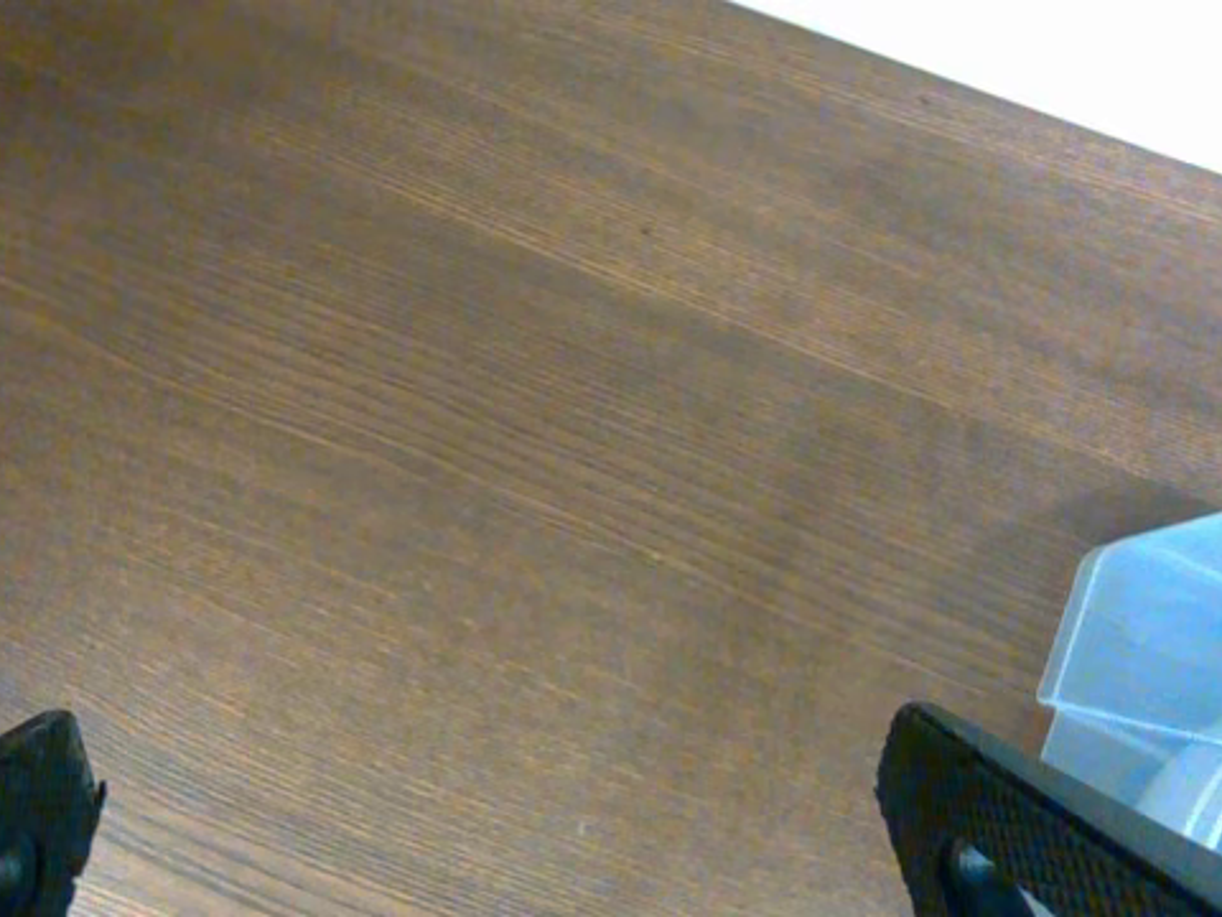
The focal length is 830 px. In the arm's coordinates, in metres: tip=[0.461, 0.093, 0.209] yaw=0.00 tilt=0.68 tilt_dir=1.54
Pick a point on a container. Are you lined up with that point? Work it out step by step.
Container: pixel (1174, 676)
Where the gripper would land if lowered vertically: (478, 683)
Gap right in the image ≈ 0.259 m
Gap up in the image ≈ 0.006 m
Image right, in the arm's axes = (cos(yaw), sin(yaw)) = (cos(0.00), sin(0.00)) = (1.000, 0.000)
Image up, in the arm's axes = (-sin(yaw), cos(yaw)) = (0.000, 1.000)
Move = gap right · image right + gap up · image up = 0.259 · (1.000, 0.000) + 0.006 · (0.000, 1.000) = (0.259, 0.006) m
Target = tip + move = (0.461, 0.093) + (0.259, 0.006) = (0.720, 0.099) m
Distance to move = √(0.259² + 0.006²) = 0.259 m
Lined up (within 0.02 m)? 0.259 ≥ 0.02, so no
